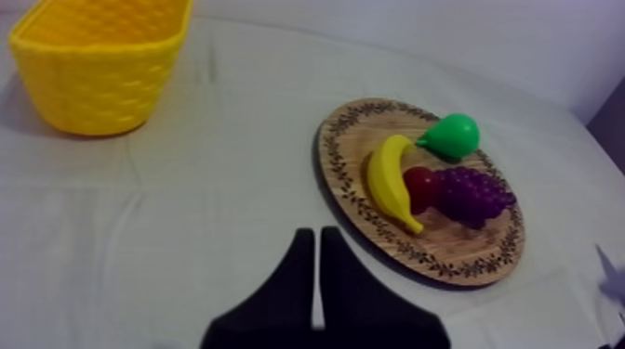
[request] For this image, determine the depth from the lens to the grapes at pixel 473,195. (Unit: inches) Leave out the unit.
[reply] 16.1
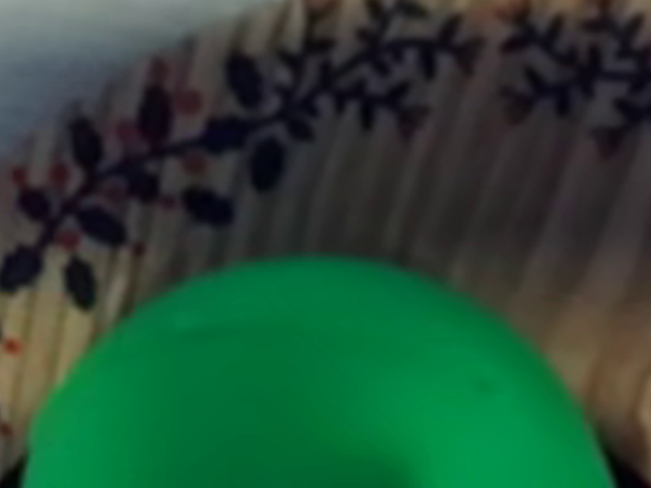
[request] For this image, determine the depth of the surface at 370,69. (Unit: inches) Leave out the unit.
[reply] 5.7
